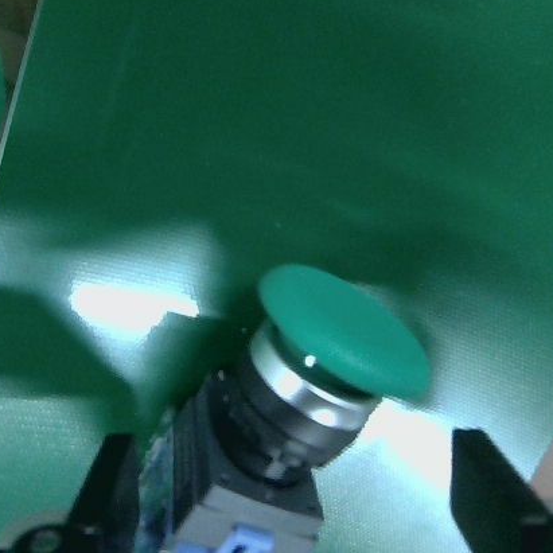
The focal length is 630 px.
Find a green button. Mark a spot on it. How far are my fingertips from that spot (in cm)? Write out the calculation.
Where the fingertips would meet: at (290, 455), depth ≈ 16.0 cm
Green button: at (320, 314), depth ≈ 12.7 cm
Forward = object depth − fingertip depth = 12.7 − 16.0 = -3.3 cm
Right of the fingertips ≈ 0.4 cm
Down from the fingertips ≈ -4.1 cm
Total distance = √(forward² + right² + down²) = √((-3.3)² + 0.4² + (-4.1)²) = 5.3 cm
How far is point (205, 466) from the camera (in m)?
0.122
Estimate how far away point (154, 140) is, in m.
0.129
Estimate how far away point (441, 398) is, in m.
0.156
